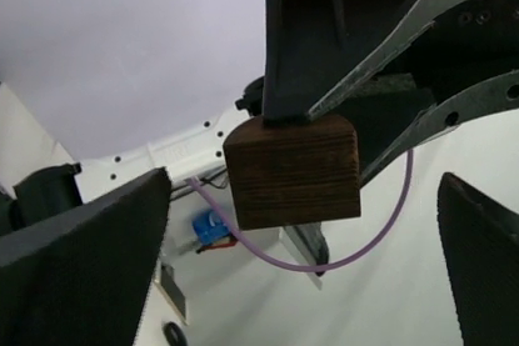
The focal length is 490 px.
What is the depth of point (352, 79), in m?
0.140
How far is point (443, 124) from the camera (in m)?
0.196
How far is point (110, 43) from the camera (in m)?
0.740
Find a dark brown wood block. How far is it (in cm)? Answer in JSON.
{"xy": [294, 175], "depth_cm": 12.9}
